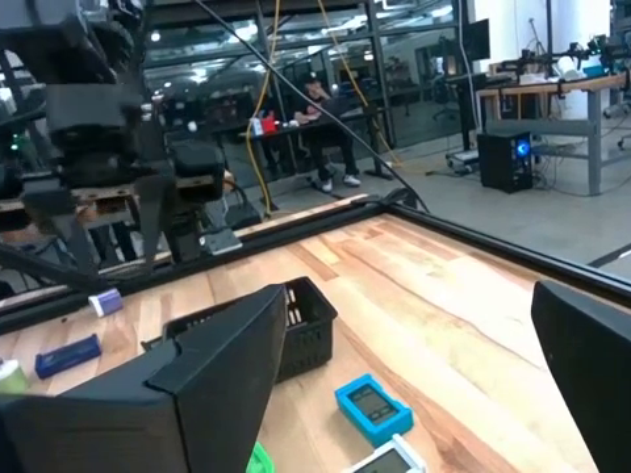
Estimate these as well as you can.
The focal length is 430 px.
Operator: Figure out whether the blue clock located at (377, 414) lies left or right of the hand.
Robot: left
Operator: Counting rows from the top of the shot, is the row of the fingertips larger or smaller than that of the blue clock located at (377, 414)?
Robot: smaller
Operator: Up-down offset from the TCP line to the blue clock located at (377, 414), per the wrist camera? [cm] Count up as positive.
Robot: -18.7
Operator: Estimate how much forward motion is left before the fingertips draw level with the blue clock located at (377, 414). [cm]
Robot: 16.1
